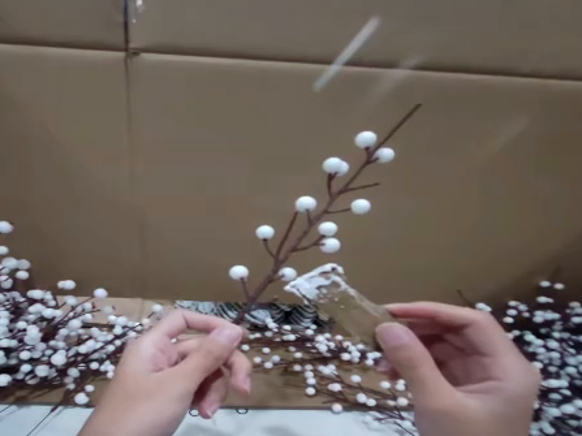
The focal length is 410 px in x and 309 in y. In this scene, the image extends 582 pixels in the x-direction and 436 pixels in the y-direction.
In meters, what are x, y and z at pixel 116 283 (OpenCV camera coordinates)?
(-0.230, 0.111, 0.503)

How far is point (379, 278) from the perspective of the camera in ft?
1.813

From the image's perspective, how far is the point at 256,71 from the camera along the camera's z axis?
435 mm

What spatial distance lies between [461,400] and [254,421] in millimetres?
305

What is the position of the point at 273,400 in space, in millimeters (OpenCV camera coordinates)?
(-16, 289, 447)

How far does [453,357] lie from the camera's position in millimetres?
239

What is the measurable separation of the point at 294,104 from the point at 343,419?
45.0 centimetres

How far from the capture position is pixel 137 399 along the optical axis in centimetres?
16.8

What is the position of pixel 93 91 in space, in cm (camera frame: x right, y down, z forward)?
(-19.8, -16.2, 43.0)

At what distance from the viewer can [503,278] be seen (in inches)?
24.21

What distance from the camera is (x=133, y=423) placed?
15.8cm

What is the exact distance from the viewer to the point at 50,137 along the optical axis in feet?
1.452

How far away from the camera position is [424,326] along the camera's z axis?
0.240 meters

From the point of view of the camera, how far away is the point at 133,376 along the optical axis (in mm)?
179
